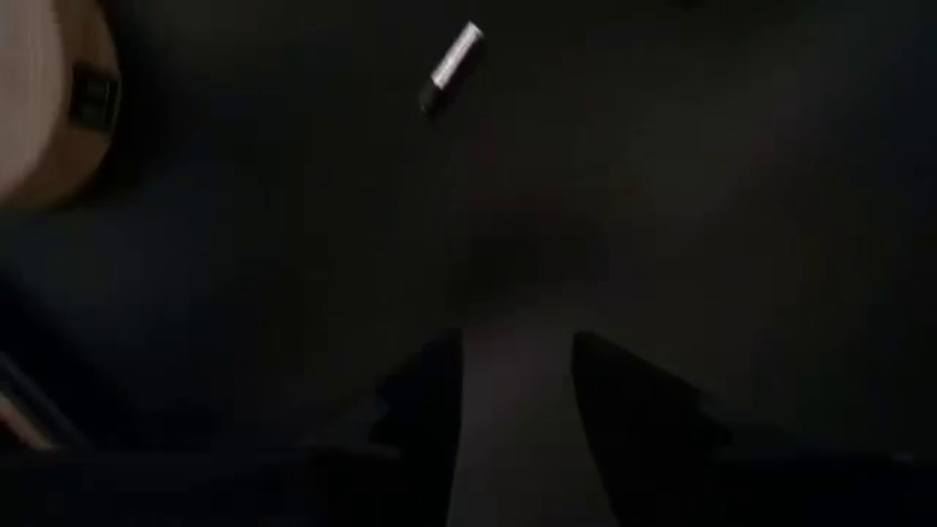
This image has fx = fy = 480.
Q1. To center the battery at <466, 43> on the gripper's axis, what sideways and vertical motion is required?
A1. 0.5 in left, 3.1 in up

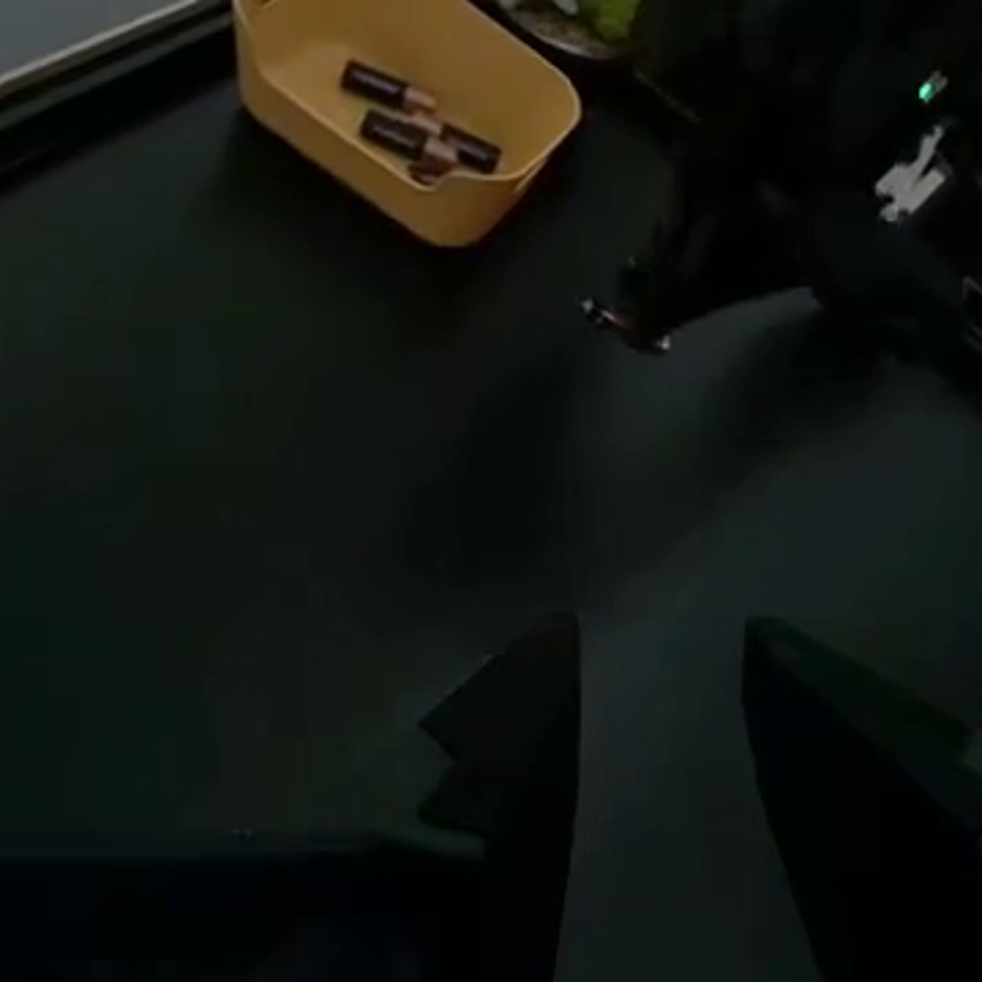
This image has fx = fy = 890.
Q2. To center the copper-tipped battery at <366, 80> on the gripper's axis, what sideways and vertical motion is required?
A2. 4.7 in left, 4.1 in up

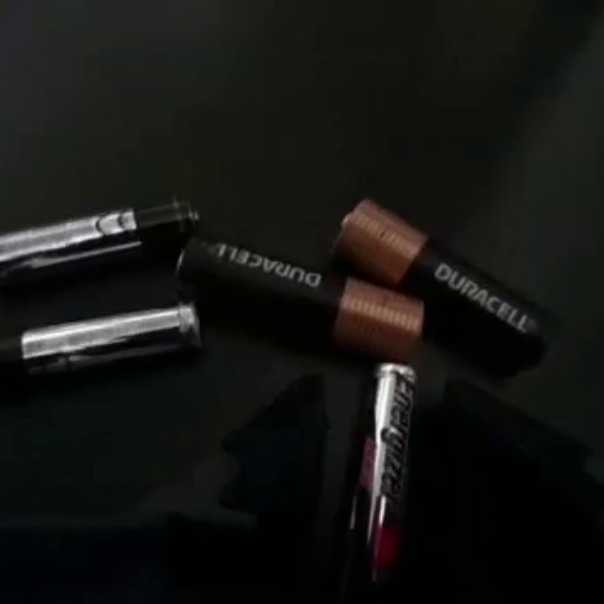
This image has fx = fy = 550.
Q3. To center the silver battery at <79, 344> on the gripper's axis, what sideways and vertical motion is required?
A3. 2.1 in left, 0.7 in up

